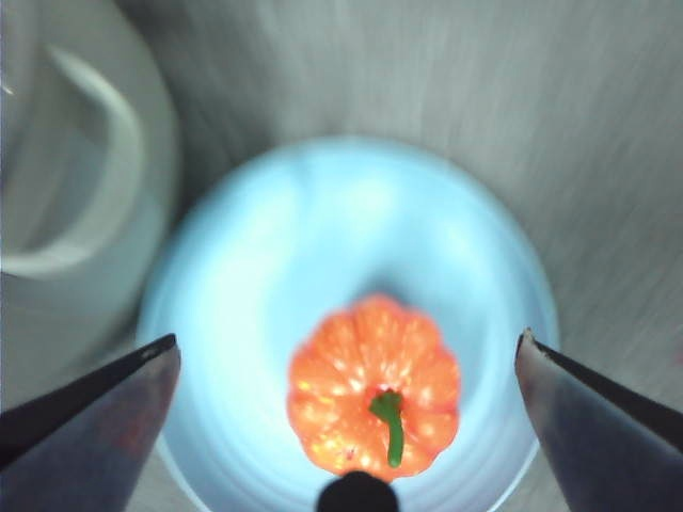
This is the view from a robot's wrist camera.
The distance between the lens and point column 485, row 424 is 10 in.
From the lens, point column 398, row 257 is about 10 in away.
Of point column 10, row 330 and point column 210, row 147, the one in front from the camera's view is point column 10, row 330.
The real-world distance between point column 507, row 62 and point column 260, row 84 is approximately 6 in.
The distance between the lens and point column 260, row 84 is 11 in.
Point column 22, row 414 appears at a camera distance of 3 in.
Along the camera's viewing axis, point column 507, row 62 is 11 in out.
